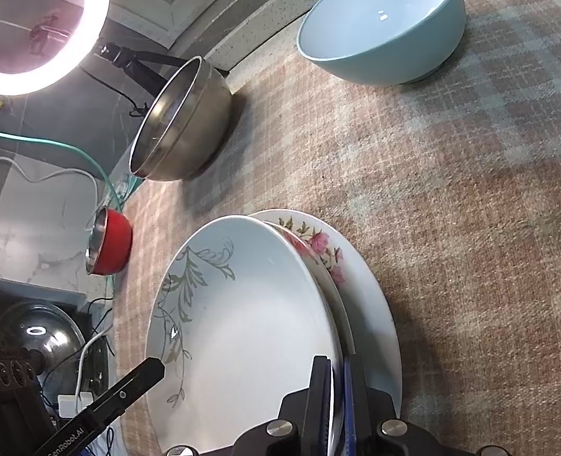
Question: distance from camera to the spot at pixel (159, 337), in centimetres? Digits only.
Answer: 22.3

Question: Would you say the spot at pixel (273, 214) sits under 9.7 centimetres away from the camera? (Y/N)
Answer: N

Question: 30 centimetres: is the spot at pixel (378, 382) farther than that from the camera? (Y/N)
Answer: N

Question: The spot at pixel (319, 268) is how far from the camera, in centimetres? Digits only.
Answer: 15.4

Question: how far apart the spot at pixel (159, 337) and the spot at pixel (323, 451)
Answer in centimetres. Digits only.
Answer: 19.0

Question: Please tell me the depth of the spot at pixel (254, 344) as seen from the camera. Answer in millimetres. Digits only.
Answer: 178

